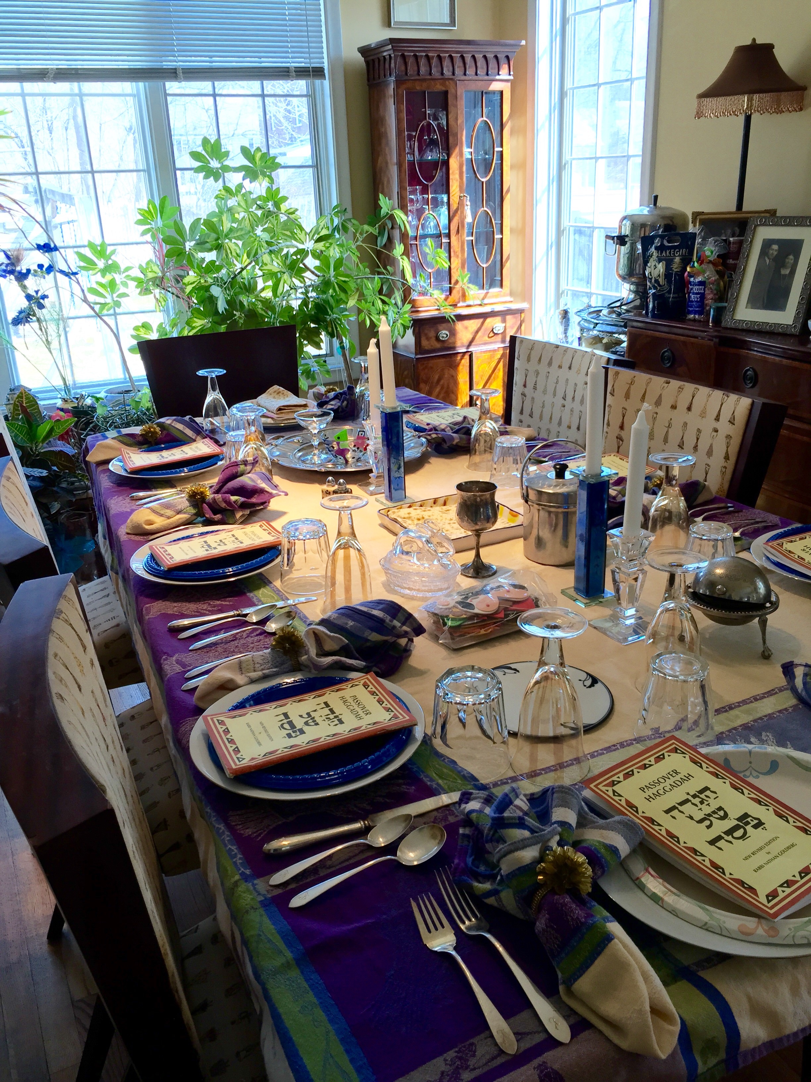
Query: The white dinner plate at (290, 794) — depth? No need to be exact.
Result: approximately 1.2 m
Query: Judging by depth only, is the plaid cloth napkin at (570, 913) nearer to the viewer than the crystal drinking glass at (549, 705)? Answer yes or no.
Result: yes
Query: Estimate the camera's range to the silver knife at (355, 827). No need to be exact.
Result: approximately 1.2 m
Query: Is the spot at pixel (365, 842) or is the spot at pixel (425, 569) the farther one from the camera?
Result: the spot at pixel (425, 569)
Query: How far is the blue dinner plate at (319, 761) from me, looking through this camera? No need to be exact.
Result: approximately 1.3 m
